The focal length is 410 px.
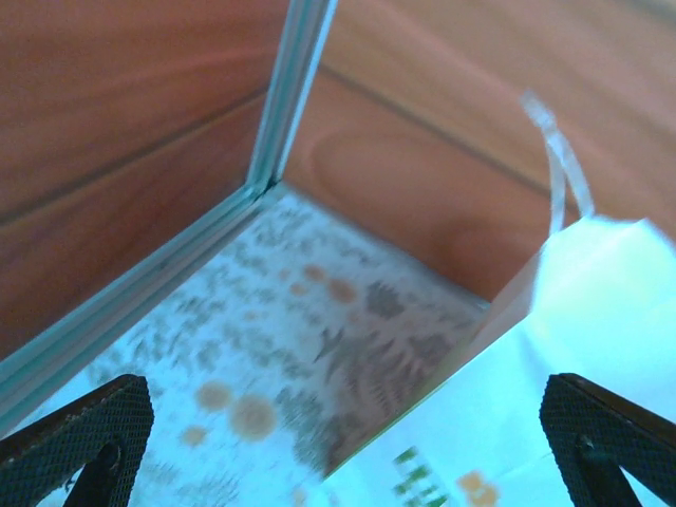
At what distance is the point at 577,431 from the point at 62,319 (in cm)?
45.0

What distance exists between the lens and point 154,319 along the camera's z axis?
41.1cm

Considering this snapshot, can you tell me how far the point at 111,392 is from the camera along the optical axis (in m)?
0.081

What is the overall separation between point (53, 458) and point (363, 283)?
1.598 feet

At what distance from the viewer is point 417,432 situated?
0.841ft

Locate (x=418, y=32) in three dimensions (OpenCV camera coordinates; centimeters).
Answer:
(9.2, -25.2, 46.9)

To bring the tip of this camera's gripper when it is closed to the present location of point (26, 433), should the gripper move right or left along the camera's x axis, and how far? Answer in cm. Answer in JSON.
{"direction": "left", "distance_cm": 5.2}

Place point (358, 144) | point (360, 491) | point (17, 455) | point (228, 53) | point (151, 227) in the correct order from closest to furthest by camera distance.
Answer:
point (17, 455), point (360, 491), point (228, 53), point (151, 227), point (358, 144)

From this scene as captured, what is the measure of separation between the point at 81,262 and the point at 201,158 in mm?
175

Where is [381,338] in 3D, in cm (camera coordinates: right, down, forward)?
(5.2, 10.3, 49.4)

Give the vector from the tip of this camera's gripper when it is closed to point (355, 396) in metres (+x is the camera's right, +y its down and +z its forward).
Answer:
(0.016, 0.117, 0.334)

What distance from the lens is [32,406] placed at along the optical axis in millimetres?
328

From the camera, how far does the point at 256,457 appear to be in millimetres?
357

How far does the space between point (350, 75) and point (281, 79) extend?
0.091 m

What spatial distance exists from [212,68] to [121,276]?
0.249 m

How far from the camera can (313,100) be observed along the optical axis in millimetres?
571

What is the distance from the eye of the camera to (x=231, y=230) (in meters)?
0.540

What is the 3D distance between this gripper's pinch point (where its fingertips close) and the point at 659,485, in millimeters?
58

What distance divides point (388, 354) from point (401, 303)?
0.086m

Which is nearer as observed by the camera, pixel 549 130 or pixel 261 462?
pixel 261 462

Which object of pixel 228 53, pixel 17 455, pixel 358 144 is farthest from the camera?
pixel 358 144

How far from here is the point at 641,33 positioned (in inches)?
15.48

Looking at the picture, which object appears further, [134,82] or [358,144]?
[358,144]

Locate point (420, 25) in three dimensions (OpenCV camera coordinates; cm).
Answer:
(9.4, -25.7, 46.5)

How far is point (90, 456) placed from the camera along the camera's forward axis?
0.074 meters

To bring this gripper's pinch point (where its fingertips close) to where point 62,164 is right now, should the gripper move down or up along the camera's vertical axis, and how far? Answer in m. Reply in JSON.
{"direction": "up", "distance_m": 0.099}

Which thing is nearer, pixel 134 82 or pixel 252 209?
pixel 134 82
